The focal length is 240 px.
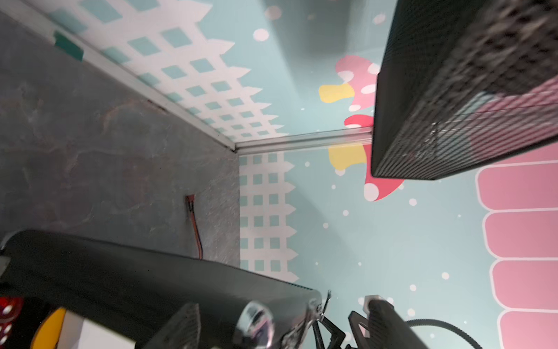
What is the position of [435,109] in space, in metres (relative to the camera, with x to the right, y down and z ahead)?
(0.088, -0.034, 0.131)

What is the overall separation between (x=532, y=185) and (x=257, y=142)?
699mm

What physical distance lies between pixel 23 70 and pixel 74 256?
0.195 m

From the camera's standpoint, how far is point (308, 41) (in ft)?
1.101

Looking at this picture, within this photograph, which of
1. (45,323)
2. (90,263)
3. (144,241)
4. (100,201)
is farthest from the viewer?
(144,241)

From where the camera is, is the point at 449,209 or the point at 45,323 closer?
the point at 45,323

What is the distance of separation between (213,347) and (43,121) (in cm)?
27.5

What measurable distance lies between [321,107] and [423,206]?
0.360m

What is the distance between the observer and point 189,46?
331mm

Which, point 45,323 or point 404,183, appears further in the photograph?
point 404,183

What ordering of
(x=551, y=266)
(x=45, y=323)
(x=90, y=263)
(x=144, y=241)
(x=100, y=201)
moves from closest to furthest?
(x=90, y=263), (x=45, y=323), (x=100, y=201), (x=144, y=241), (x=551, y=266)

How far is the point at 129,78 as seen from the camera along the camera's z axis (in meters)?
0.366

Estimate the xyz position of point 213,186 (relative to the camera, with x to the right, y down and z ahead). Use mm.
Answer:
(-152, 27, 556)

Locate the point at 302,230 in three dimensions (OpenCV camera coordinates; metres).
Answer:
(0.070, 0.153, 0.676)

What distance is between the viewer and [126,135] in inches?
13.16

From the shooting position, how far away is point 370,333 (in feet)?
0.287

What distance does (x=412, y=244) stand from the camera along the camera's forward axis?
593 mm

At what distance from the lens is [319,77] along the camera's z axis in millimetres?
420

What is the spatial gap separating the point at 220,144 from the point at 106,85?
1.085 ft

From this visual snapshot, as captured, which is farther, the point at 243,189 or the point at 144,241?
the point at 243,189

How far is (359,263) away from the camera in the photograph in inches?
24.50

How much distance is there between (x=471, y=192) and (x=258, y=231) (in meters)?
0.568

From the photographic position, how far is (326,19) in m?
0.300
